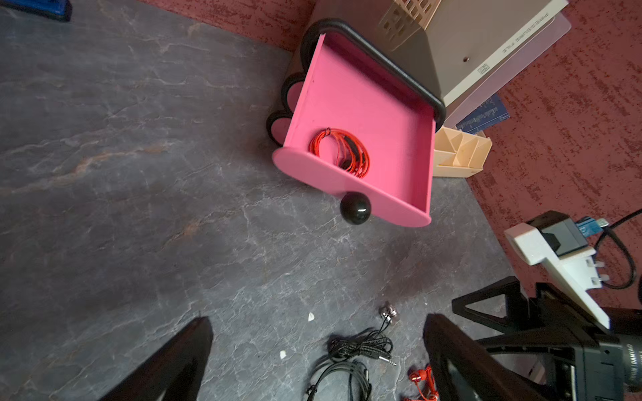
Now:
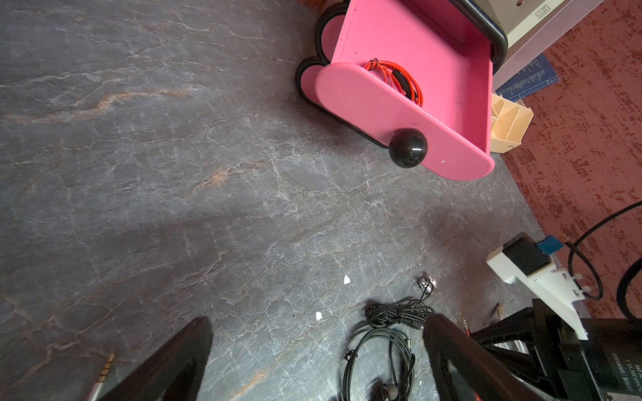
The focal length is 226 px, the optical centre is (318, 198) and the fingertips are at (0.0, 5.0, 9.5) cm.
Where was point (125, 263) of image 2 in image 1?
[98, 322]
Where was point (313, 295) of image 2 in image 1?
[278, 335]
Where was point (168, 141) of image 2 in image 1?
[143, 198]
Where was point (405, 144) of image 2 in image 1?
[352, 205]
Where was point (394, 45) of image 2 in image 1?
[349, 109]
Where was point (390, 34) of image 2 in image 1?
[345, 100]
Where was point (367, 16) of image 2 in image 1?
[324, 85]
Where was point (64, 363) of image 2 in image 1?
out of view
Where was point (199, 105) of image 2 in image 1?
[173, 159]
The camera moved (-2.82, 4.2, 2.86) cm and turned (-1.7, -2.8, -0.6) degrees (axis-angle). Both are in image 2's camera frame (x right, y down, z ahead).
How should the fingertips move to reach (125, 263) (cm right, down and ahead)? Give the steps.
Match in image 1: (98, 322)
Lens distortion: small, but non-square pixels can throw off triangulation
Depth by eye ≈ 16.8 cm
Right of the camera ≈ -14.4 cm
Down from the camera ≈ 4.5 cm
From the fingertips = (right, down, depth) − fingertips = (-14.4, 4.5, 16.8) − (0.0, 5.0, 9.5) = (-14.4, -0.5, 7.3) cm
Between the fingers? no
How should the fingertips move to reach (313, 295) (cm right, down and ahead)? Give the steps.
Match in image 1: (278, 335)
Lens distortion: small, but non-square pixels can throw off triangulation
Depth by eye ≈ 22.5 cm
Right of the camera ≈ -0.6 cm
Down from the camera ≈ 9.1 cm
From the fingertips = (right, down, depth) − fingertips = (-0.6, 9.1, 22.5) − (0.0, 5.0, 9.5) = (-0.6, 4.1, 13.0) cm
Between the fingers? no
